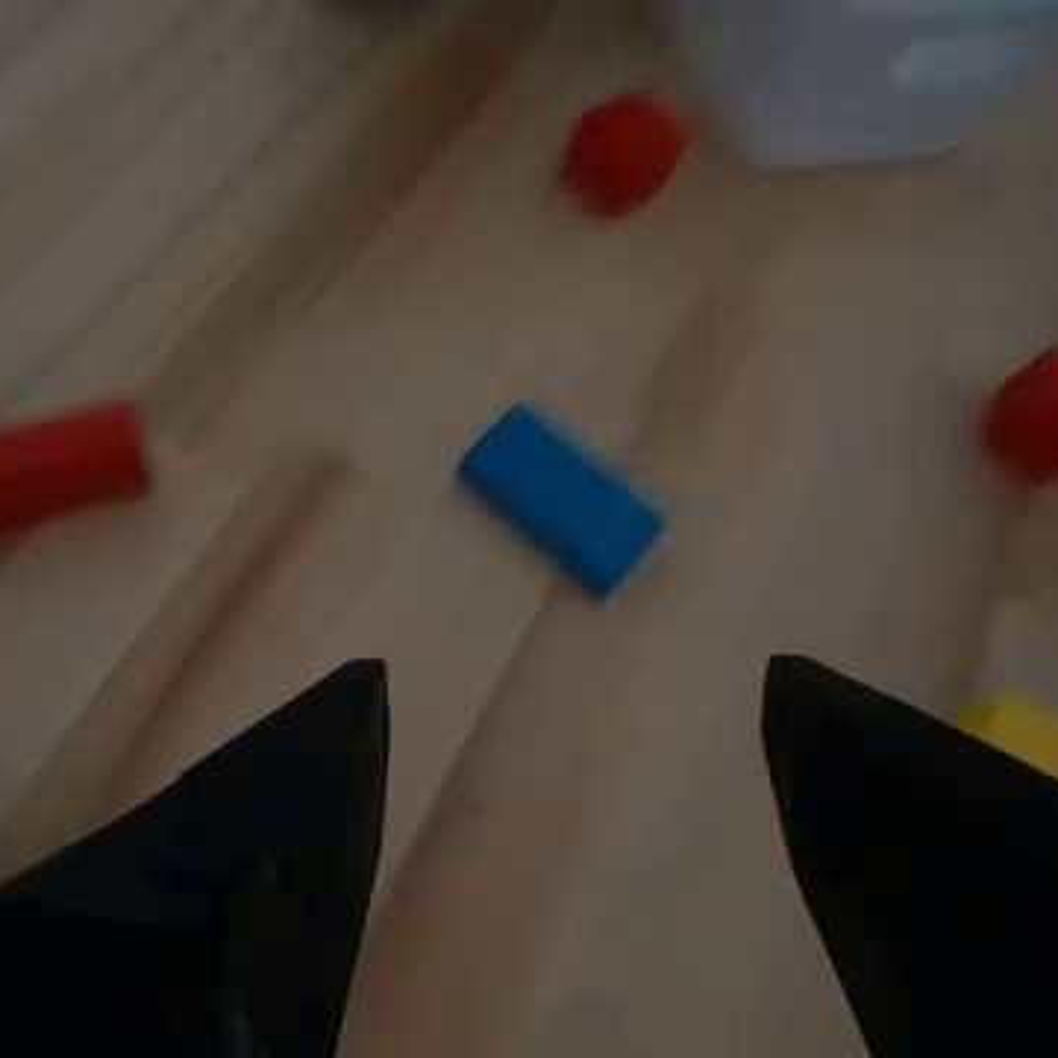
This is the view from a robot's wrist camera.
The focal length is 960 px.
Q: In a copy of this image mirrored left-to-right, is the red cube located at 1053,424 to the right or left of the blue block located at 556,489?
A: left
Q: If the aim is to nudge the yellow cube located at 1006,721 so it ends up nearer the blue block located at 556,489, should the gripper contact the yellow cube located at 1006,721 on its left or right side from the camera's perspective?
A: right
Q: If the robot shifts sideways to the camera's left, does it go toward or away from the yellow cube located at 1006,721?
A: away from
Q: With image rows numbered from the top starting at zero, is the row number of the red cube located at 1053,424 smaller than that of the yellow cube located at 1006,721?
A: yes
